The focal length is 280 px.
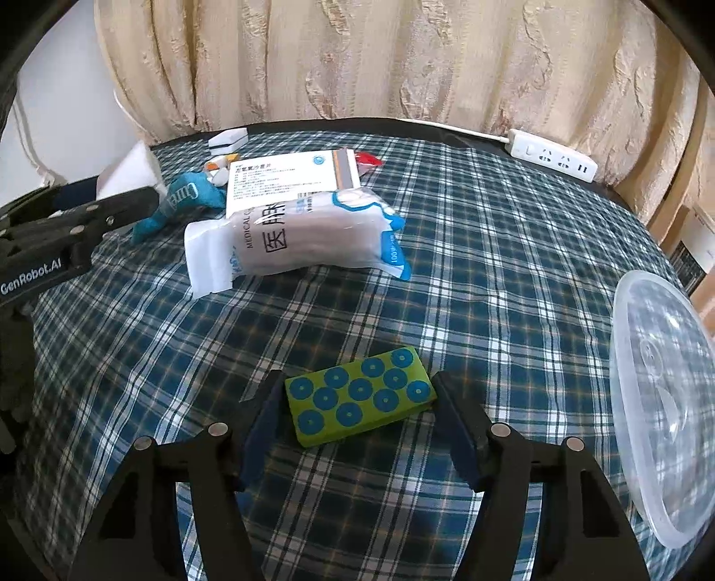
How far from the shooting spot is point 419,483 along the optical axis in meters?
0.10

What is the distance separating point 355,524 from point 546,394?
0.12 meters

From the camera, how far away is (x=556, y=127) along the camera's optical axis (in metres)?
0.30

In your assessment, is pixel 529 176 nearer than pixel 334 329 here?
No

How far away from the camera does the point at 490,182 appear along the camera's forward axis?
0.878ft

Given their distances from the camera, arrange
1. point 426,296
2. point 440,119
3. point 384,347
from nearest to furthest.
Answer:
1. point 384,347
2. point 426,296
3. point 440,119

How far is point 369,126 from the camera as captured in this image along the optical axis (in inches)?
15.05

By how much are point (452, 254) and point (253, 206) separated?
145 millimetres

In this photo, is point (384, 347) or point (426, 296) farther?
point (426, 296)

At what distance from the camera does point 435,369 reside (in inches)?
5.16

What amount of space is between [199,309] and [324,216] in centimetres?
9.6

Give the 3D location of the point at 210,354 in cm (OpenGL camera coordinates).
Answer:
(-8.1, -2.9, -13.4)

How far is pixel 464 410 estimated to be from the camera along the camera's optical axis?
85 millimetres

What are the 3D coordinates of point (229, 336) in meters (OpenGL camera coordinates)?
(-0.071, -0.019, -0.142)

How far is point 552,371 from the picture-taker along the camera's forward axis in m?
0.13

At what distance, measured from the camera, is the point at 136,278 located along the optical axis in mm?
172

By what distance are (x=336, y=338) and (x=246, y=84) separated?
506 mm

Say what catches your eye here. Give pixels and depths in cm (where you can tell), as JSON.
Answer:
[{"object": "medical cotton bag", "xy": [291, 233], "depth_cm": 14.2}, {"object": "blue Curel pouch", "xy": [188, 197], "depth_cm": 19.4}, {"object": "clear plastic container", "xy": [657, 393]}, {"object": "white power strip", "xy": [552, 154], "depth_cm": 32.1}]
